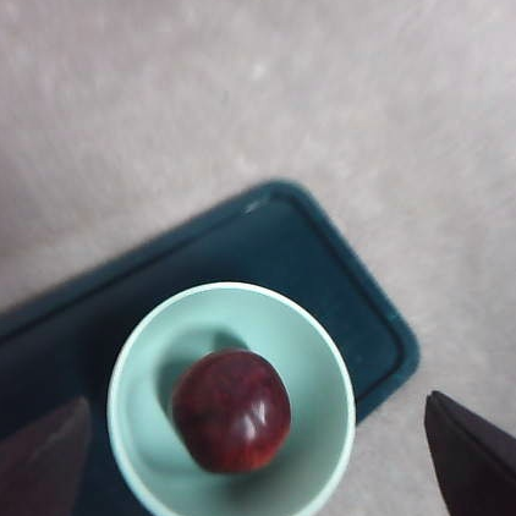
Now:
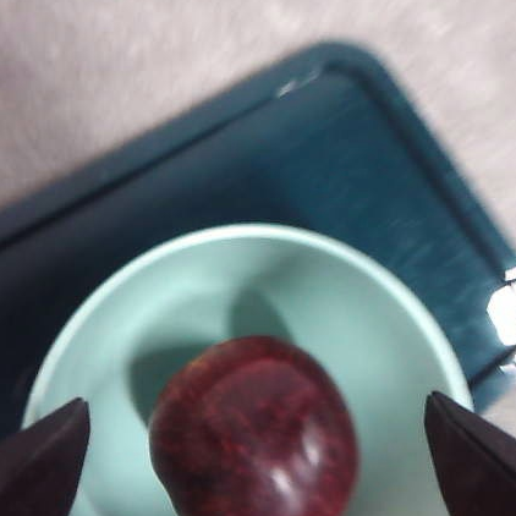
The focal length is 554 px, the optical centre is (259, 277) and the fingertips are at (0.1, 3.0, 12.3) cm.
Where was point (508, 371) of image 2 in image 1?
[390, 384]
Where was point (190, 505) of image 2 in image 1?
[193, 438]
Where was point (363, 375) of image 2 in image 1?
[295, 375]
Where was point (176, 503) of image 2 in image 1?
[186, 441]
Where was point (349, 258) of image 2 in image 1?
[284, 301]
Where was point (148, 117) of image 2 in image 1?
[164, 225]
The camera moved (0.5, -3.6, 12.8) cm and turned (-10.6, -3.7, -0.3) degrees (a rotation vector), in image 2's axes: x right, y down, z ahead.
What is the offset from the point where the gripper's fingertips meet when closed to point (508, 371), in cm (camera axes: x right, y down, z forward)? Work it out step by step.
In image 1: (390, 384)
Lens distortion: small
Corrected for the turn = (390, 384) rotated by (10.6, 3.7, 0.3) degrees = (425, 282)
Parallax in y = 282 − 371 = -89 px
Pixels from centre = 282 − 277 = 5 px
Depth = (focal length × move down − pixels from centre × move ahead) ÷ parallax = (554 × (-3.6) − 5 × 12.8) ÷ (-89) = (-1994.4 − 64) ÷ (-89) = -2058.4 ÷ (-89) = 23.1 cm
Right of the camera = (x − centre x) × depth ÷ focal length = (508 − 259) × 23.1 ÷ 554 = 10.4 cm
Down from the camera = (y − centre y) × depth ÷ focal length = (371 − 277) × 23.1 ÷ 554 = 3.9 cm
From the fingertips = (right, down, depth) − fingertips = (10.4, 3.9, 23.1) − (0.1, 3.0, 12.3) = (10.3, 0.9, 10.8) cm
Would closing now pinch that exact spot? no
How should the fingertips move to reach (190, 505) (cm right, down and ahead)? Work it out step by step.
In image 1: (193, 438)
Lens distortion: small
Corrected for the turn = (193, 438) rotated by (10.6, 3.7, 0.3) degrees = (230, 331)
Parallax in y = 331 − 505 = -174 px
Pixels from centre = 331 − 277 = 54 px
Depth = (focal length × move down − pixels from centre × move ahead) ÷ parallax = (554 × (-3.6) − 54 × 12.8) ÷ (-174) = (-1994.4 − 691.2) ÷ (-174) = -2685.6 ÷ (-174) = 15.4 cm
Right of the camera = (x − centre x) × depth ÷ focal length = (190 − 259) × 15.4 ÷ 554 = -1.9 cm
Down from the camera = (y − centre y) × depth ÷ focal length = (505 − 277) × 15.4 ÷ 554 = 6.3 cm
From the fingertips = (right, down, depth) − fingertips = (-1.9, 6.3, 15.4) − (0.1, 3.0, 12.3) = (-2.0, 3.3, 3.1) cm
Would closing now pinch that exact spot? no
